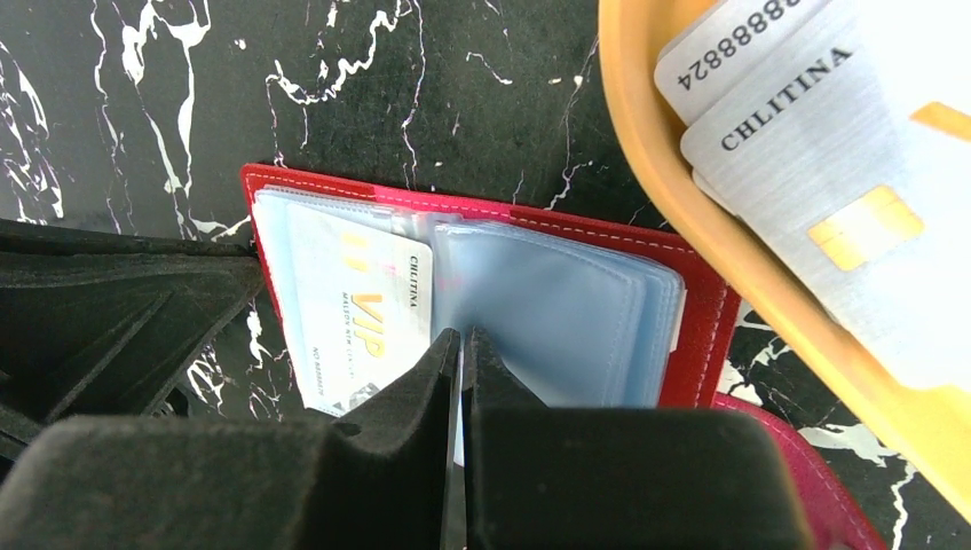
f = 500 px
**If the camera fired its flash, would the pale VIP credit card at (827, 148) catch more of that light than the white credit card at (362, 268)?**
yes

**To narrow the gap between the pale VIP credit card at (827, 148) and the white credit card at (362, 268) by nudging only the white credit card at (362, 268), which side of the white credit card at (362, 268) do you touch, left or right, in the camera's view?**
left

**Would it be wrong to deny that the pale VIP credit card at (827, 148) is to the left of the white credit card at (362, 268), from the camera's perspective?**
no

